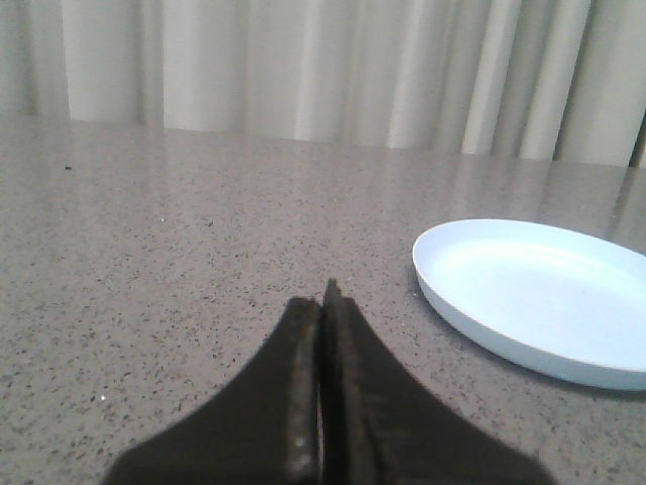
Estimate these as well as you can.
Measured from the camera, point (311, 220) is 418 millimeters away.
Between point (342, 340) and point (454, 455), the greater distance from the camera belongs to point (342, 340).
The depth of point (230, 387) is 78 millimeters.
The real-world distance between point (230, 387) and point (609, 110) is approximately 778 millimeters.
